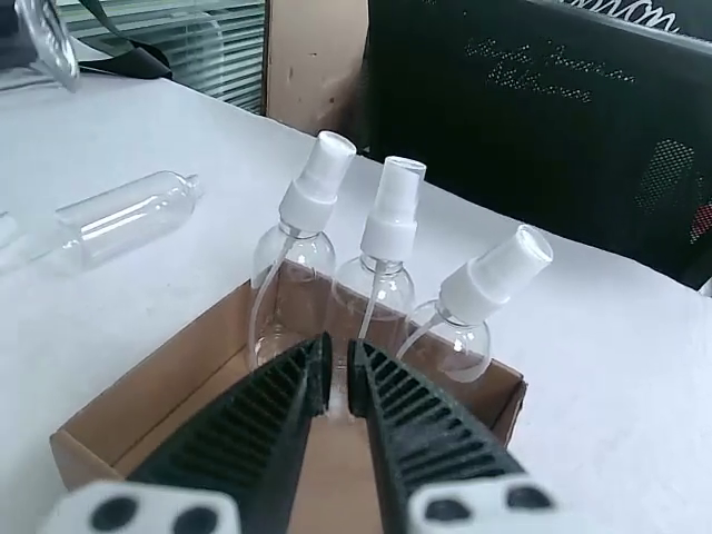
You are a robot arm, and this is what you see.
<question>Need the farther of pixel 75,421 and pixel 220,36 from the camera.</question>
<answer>pixel 220,36</answer>
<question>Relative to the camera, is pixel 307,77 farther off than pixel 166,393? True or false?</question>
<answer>true</answer>
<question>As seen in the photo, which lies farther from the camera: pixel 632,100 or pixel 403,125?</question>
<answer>pixel 403,125</answer>
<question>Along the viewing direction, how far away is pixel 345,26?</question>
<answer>1.285 metres</answer>
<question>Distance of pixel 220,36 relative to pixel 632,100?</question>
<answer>0.885 metres</answer>
